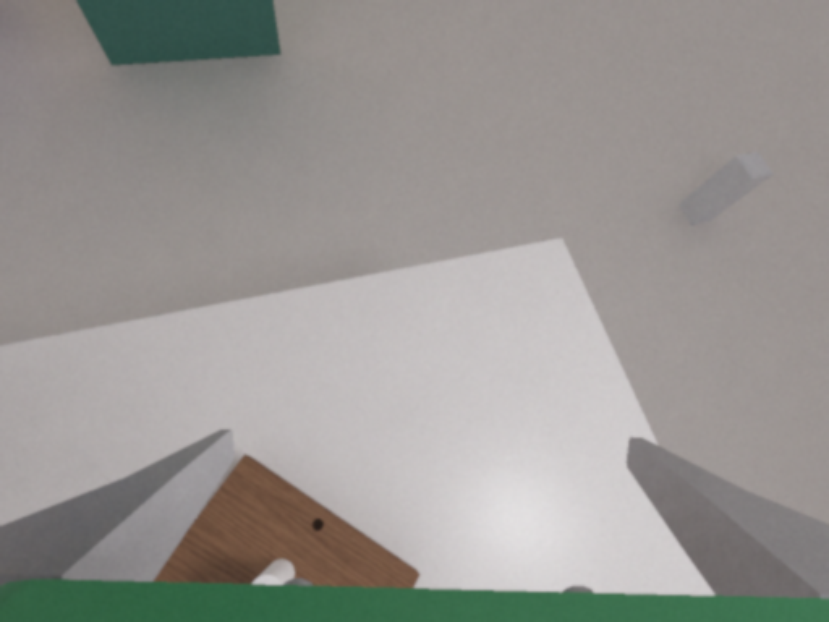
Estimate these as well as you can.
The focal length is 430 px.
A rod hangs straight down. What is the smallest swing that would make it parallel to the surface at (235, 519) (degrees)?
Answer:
90
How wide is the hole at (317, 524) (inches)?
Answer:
0.3
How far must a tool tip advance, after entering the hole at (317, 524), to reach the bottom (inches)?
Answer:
0.4
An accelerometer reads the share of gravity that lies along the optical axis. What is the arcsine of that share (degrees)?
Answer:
66
